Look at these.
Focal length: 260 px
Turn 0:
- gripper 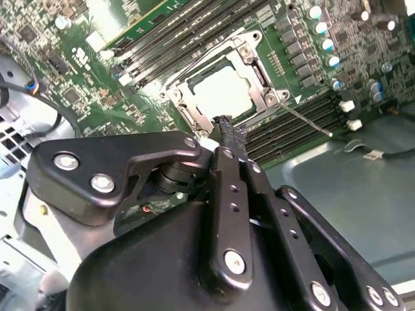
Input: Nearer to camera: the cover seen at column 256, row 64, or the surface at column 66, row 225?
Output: That's the surface at column 66, row 225.
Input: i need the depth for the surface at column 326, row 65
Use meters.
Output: It's roughly 0.210 metres from the lens.
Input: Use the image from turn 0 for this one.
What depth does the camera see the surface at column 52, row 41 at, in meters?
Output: Looks like 0.217 metres.
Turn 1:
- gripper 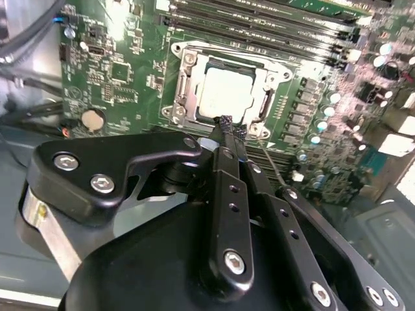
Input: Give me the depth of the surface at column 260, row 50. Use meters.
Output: 0.207 metres.
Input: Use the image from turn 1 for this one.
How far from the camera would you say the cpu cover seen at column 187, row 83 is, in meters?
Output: It's roughly 0.218 metres from the lens.
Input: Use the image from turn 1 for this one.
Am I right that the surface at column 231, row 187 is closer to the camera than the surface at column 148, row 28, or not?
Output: Yes
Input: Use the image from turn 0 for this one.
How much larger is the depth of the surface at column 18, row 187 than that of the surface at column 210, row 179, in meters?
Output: The gap is 0.090 metres.
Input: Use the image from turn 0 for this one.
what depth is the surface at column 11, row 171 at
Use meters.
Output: 0.197 metres from the camera.
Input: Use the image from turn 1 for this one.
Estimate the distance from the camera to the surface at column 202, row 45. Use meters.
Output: Around 0.206 metres.
